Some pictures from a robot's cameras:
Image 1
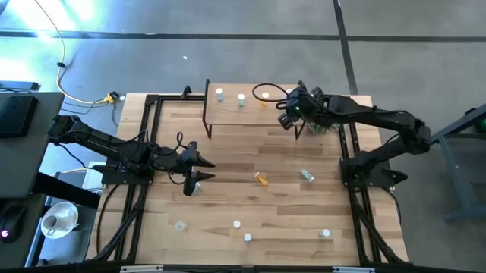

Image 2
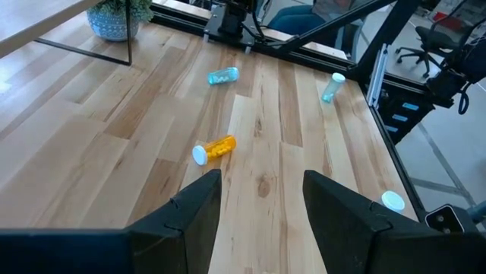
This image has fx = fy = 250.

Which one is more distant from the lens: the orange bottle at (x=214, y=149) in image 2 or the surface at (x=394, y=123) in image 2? the surface at (x=394, y=123) in image 2
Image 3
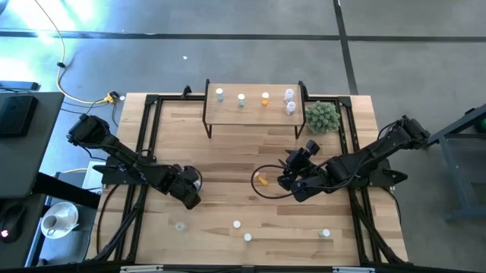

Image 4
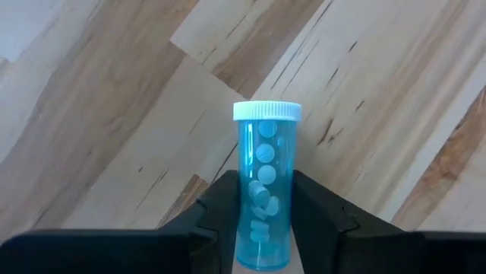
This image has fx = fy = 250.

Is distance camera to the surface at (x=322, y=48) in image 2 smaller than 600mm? no
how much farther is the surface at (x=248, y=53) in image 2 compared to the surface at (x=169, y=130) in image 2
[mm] 243mm
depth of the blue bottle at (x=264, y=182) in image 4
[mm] 90mm
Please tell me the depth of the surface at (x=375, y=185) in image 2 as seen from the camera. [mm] 409mm
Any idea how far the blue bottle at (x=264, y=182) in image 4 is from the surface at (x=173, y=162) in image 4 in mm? 43mm
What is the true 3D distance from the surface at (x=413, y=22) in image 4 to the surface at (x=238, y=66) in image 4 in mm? 88mm
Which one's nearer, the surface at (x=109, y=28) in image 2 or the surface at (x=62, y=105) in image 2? the surface at (x=62, y=105) in image 2
